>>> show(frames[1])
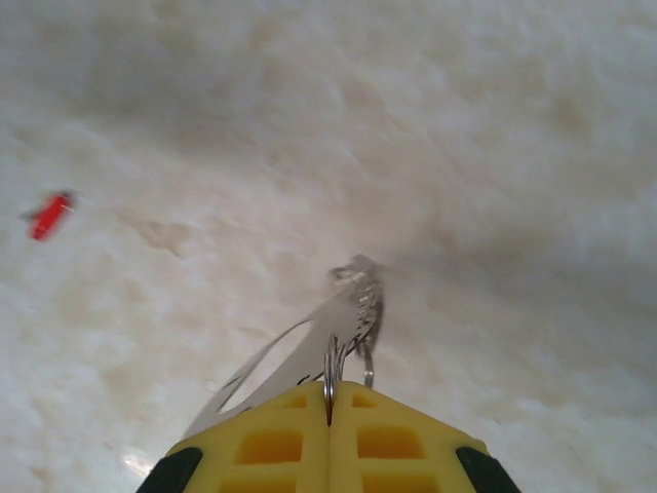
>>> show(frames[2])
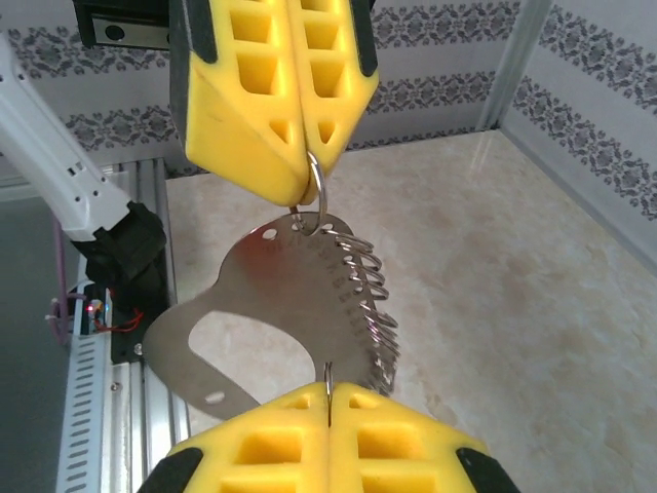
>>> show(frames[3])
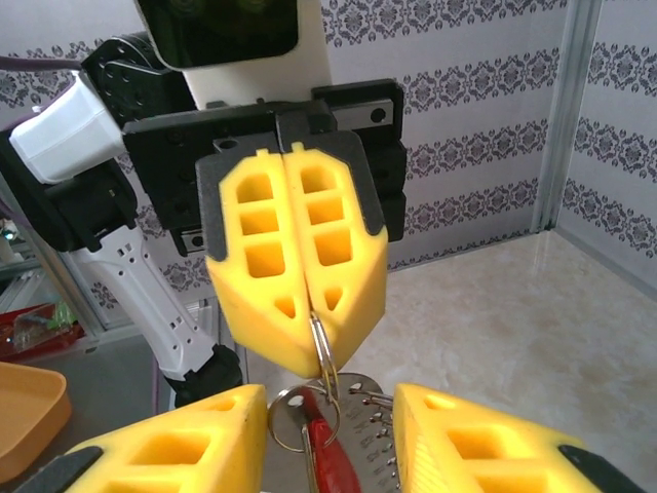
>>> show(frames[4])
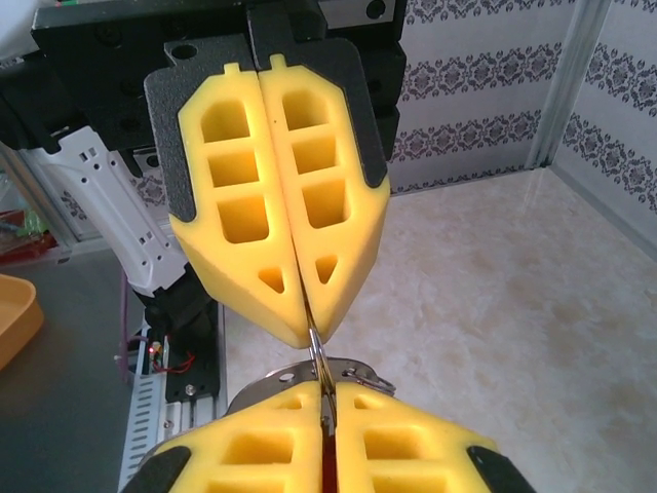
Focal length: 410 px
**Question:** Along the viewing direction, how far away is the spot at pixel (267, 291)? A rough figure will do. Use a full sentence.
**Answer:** Seen from the camera, the spot at pixel (267, 291) lies at a depth of 9 cm.

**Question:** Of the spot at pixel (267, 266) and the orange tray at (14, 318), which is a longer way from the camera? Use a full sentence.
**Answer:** Of the spot at pixel (267, 266) and the orange tray at (14, 318), the more remote from the camera is the orange tray at (14, 318).

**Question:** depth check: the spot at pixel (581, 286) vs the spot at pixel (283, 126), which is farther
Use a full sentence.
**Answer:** Of the pair the spot at pixel (581, 286) and the spot at pixel (283, 126), the one farther out is the spot at pixel (581, 286).

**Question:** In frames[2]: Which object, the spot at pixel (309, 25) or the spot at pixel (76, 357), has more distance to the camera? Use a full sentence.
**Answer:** Between the spot at pixel (309, 25) and the spot at pixel (76, 357), the one lying at greater depth is the spot at pixel (76, 357).

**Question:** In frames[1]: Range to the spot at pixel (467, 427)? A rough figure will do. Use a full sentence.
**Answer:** The image puts the spot at pixel (467, 427) at a depth of 24 cm.

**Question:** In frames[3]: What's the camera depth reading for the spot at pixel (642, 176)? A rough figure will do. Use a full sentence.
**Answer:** Looking through the camera, the spot at pixel (642, 176) is about 71 cm away.

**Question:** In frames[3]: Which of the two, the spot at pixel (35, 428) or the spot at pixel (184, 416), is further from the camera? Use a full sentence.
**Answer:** Between the spot at pixel (35, 428) and the spot at pixel (184, 416), the more distant from the lens is the spot at pixel (35, 428).

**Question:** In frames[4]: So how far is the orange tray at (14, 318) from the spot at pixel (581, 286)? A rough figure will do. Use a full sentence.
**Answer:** Measured point to point, the orange tray at (14, 318) and the spot at pixel (581, 286) are 85 cm apart.

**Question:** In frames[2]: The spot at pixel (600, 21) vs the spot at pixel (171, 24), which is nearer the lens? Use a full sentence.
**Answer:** Looking at the spot at pixel (600, 21) and the spot at pixel (171, 24), the camera sits closer to the spot at pixel (171, 24).

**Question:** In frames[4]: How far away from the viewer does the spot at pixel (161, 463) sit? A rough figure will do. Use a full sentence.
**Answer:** The range from the camera to the spot at pixel (161, 463) is 6 cm.

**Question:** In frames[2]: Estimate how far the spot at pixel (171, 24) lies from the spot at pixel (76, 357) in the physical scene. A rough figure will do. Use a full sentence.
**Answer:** Taking depth into account, the spot at pixel (76, 357) and the spot at pixel (171, 24) are 50 cm apart.

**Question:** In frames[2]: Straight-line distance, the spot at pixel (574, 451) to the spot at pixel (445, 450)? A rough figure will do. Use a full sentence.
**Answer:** From the spot at pixel (574, 451) to the spot at pixel (445, 450) it is 50 cm.

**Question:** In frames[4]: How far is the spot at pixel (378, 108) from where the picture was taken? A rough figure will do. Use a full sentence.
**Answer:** The estimated depth of the spot at pixel (378, 108) from the camera is 15 cm.

